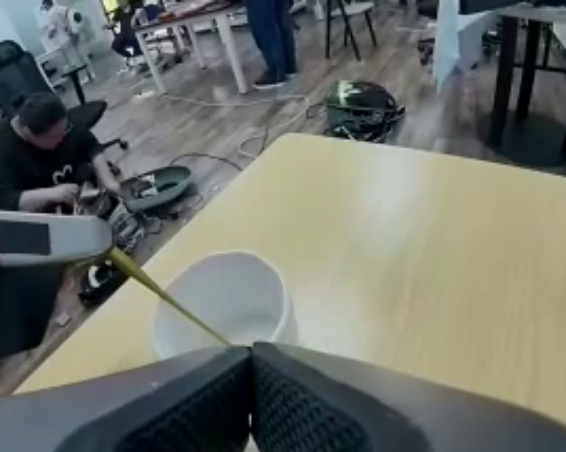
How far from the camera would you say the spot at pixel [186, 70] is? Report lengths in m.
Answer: About 3.54 metres.
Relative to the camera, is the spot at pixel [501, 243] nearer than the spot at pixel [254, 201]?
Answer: Yep.
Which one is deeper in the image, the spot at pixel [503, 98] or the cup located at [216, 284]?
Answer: The spot at pixel [503, 98].
